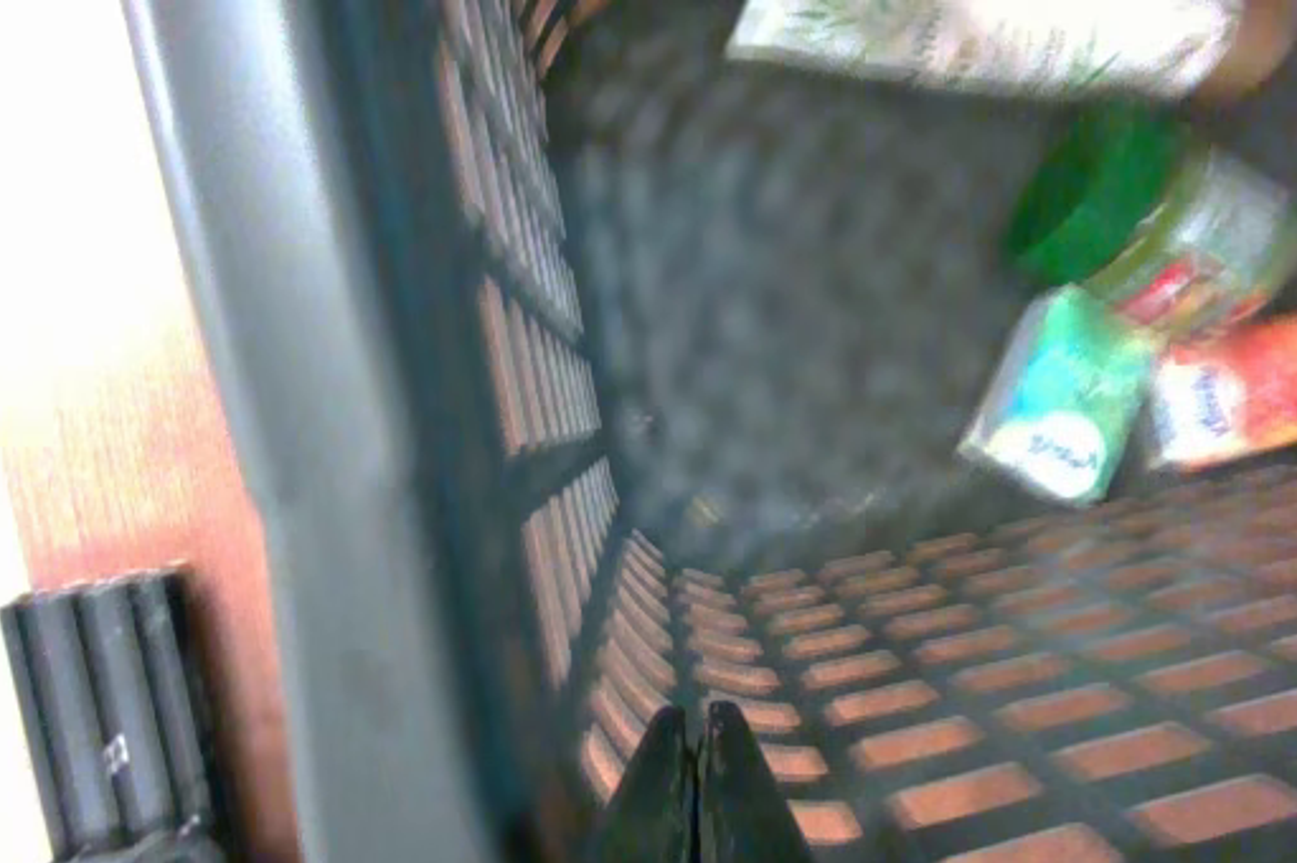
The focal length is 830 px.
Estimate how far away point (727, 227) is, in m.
0.335
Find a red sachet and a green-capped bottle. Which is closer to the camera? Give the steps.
Red sachet: at (1234, 384), depth ≈ 34.0 cm
Green-capped bottle: at (1110, 196), depth ≈ 30.3 cm
Comparison: 30.3 < 34.0
Answer: green-capped bottle
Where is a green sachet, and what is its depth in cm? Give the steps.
Position in the image: (1059, 394)
Opposite edges: (1024, 485), (1109, 310)
Size in the image = √((1109 − 1024)² + (485 − 310)²) = 195 px
Real size ≈ 7.9 cm
Distance = focal length × real size / size in the image = 830 × 7.9 / 195 = 33.6 cm
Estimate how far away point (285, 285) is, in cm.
8.0
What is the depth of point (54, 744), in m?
0.310
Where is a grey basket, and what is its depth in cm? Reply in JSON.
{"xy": [272, 382], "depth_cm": 8.1}
